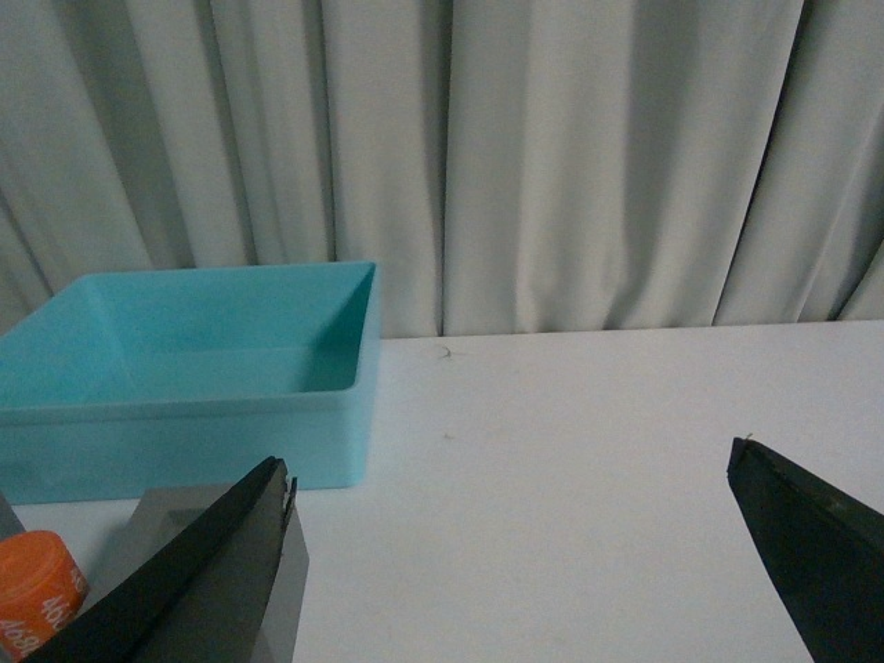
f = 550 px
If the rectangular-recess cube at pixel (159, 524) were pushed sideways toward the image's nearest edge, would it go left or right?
left

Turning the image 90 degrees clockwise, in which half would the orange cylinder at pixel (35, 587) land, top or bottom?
top

